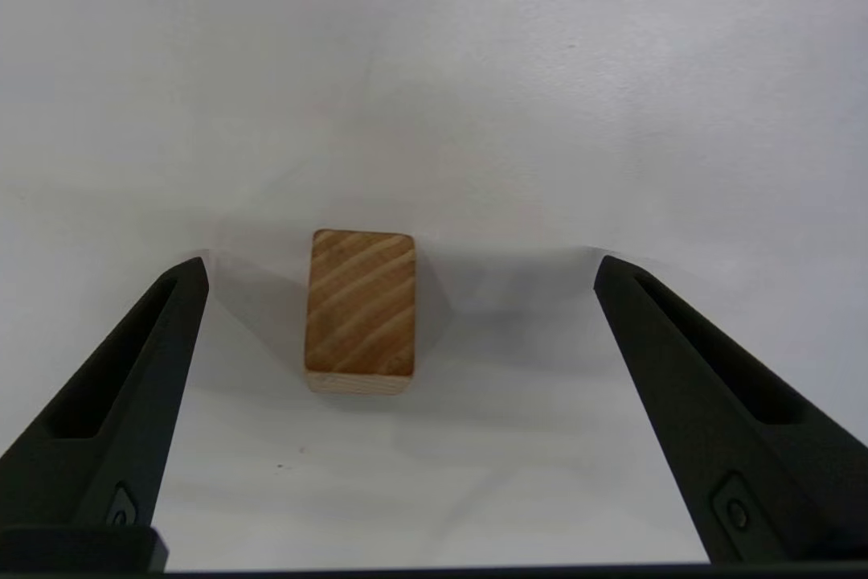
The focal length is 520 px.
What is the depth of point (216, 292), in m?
0.134
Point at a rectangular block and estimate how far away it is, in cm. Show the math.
Pixel: (361, 306)
Edge pixels: (307, 309), (414, 315)
Span in pixels = √((414 − 307)² + (315 − 309)²) = 107 px
Actual span ≈ 2.4 cm
Depth = focal length × actual span / span in pixels = 520 × 2.4 / 107 = 11.7 cm
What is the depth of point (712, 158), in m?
0.120
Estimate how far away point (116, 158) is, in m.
0.119
